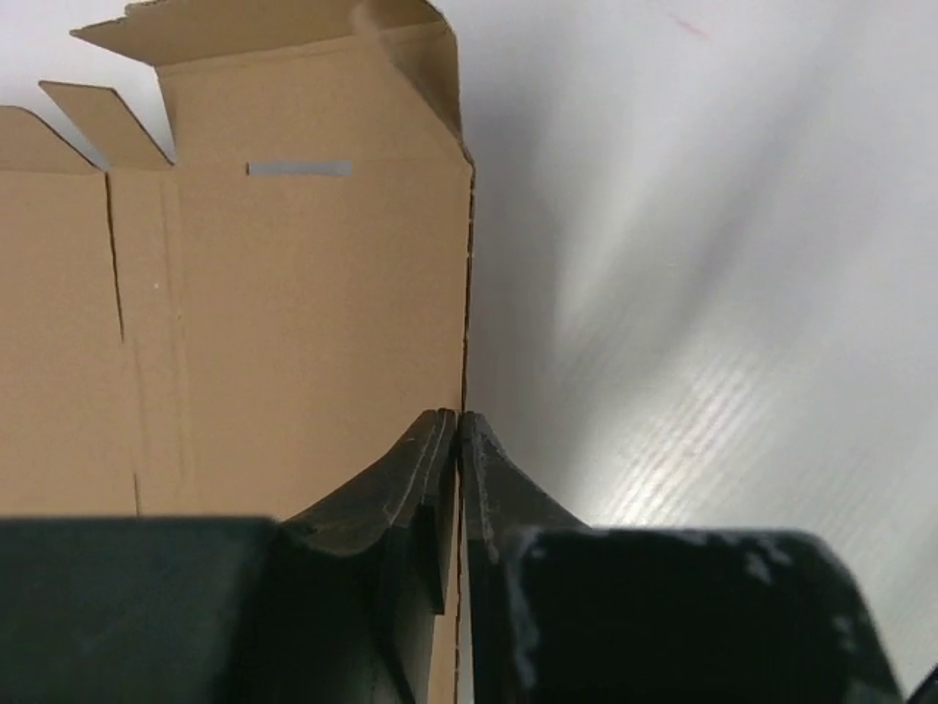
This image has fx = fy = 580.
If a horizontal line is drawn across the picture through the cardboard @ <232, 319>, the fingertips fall below it.
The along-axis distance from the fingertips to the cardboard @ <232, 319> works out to 6.9 cm.
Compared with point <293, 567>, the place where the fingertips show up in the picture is higher.
